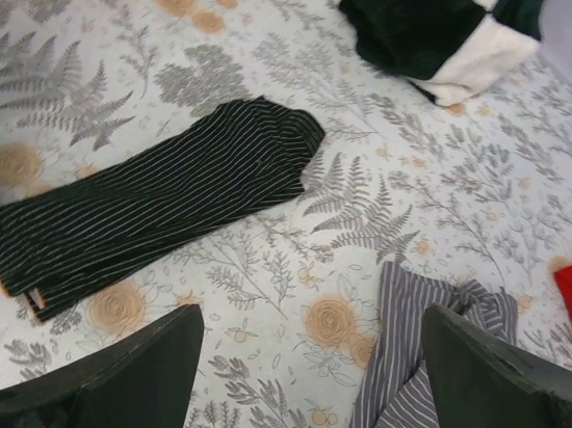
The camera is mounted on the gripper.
am i left of the cloth at <85, 233> No.
How far should I advance the hand so its fingertips are level with the cloth at <85, 233>? Approximately 5.7in.
